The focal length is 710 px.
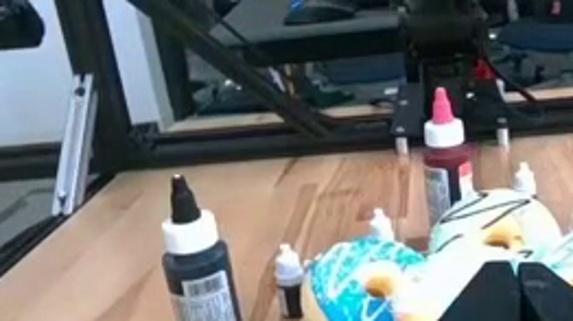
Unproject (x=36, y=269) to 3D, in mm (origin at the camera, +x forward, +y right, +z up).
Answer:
(624, -194, -88)

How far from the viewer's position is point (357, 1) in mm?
1459

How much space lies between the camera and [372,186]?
0.675m

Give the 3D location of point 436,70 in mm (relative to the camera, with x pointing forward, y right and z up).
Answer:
(728, 157, 94)

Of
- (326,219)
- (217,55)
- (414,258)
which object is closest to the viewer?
(414,258)

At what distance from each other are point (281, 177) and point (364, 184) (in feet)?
0.311

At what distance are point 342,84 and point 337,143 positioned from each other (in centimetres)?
56.5

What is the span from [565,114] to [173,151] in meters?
0.437

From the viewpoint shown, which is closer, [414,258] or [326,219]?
[414,258]

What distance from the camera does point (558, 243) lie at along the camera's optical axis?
1.280ft

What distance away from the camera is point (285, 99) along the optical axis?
807mm

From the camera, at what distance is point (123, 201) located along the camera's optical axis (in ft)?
2.455

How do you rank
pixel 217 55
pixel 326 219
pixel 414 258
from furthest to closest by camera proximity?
pixel 217 55, pixel 326 219, pixel 414 258

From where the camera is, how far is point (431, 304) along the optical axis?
350mm

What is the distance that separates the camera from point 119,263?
0.605 meters

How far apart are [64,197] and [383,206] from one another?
31.4 cm

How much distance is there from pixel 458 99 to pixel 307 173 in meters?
0.175

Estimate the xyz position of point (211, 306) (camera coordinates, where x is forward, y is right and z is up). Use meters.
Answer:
(0.373, -0.035, -0.074)

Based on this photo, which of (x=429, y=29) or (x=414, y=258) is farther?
(x=429, y=29)

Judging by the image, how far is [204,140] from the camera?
856 mm

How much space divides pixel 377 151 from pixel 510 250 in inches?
14.27

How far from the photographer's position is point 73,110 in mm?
779
